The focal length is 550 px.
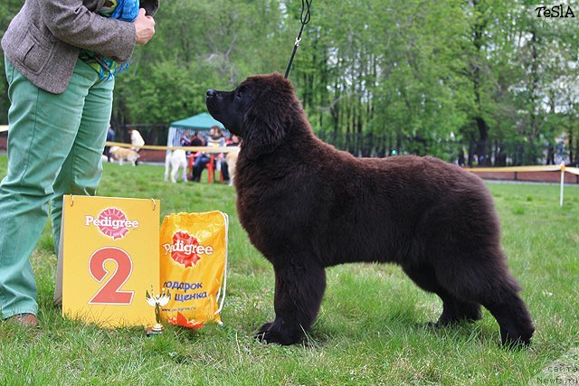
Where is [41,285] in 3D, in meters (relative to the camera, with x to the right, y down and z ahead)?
(-1.66, 0.62, 3.64)

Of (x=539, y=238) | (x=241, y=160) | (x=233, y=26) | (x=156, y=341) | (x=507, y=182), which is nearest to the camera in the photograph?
(x=156, y=341)

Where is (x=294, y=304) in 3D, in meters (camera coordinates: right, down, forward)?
(0.03, 0.63, 3.08)

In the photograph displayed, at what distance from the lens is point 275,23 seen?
32.7 meters

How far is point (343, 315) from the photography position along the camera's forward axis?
3.69m

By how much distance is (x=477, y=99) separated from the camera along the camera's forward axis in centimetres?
3344

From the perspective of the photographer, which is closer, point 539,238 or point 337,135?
point 539,238

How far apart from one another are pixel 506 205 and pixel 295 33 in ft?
67.3

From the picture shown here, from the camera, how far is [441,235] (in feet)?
10.1

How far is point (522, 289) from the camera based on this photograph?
3.15 m

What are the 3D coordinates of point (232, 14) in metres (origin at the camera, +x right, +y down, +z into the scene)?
(-3.41, -10.59, 32.41)

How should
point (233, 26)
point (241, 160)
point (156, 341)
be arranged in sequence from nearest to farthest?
point (156, 341) < point (241, 160) < point (233, 26)

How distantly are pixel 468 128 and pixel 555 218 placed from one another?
31.9 metres

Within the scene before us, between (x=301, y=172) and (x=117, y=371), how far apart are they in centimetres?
145

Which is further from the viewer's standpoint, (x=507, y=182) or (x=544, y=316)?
(x=507, y=182)

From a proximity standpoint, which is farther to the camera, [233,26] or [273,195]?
[233,26]

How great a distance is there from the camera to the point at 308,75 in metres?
31.4

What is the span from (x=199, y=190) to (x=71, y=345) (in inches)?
316

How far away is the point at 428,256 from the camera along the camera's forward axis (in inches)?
124

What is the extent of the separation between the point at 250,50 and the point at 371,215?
3017 centimetres

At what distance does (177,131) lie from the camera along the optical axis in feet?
82.6

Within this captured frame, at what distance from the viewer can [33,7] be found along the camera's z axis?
2.94 meters

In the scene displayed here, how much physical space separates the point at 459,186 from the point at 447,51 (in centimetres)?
2686
